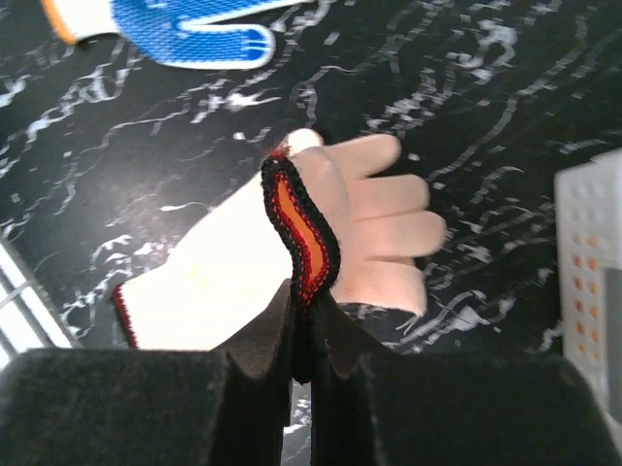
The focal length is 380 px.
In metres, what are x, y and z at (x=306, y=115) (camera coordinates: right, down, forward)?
(-0.004, -0.088, 0.273)

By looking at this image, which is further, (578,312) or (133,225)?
(133,225)

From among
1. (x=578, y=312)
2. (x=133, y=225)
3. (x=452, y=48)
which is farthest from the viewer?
(x=133, y=225)

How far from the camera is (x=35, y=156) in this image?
0.947 ft

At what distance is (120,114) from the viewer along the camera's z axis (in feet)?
0.927

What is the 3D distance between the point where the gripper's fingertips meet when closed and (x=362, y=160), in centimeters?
13.6

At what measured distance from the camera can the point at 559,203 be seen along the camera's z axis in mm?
257

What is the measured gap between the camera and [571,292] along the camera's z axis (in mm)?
250

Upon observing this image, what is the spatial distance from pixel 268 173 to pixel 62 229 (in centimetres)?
25.0

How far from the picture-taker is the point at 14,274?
29.5 centimetres

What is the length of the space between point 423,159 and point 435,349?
0.447 feet

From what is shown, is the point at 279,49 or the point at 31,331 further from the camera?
the point at 31,331

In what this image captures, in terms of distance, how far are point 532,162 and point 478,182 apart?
0.039 metres

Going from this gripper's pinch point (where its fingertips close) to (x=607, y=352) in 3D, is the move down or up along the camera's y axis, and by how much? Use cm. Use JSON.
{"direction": "down", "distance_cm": 4.0}

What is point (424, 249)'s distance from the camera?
26.1 cm

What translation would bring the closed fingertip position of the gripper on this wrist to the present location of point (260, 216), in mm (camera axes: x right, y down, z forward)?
(-34, -35, 122)

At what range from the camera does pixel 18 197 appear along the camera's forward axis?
29.1cm

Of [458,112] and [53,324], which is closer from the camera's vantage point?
[458,112]

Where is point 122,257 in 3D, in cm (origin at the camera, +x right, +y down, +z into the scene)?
(-14.3, 1.6, 28.8)

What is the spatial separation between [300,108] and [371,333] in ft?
0.560

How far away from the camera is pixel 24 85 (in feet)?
0.940

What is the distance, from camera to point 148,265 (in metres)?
0.287

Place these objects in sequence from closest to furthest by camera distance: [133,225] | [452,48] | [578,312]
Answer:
[578,312], [452,48], [133,225]

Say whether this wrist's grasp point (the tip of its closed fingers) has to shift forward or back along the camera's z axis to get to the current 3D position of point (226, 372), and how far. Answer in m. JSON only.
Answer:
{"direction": "back", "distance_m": 0.116}

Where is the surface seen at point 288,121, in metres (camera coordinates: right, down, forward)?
(-0.017, -0.083, 0.274)

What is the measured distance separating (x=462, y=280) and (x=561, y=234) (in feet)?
0.235
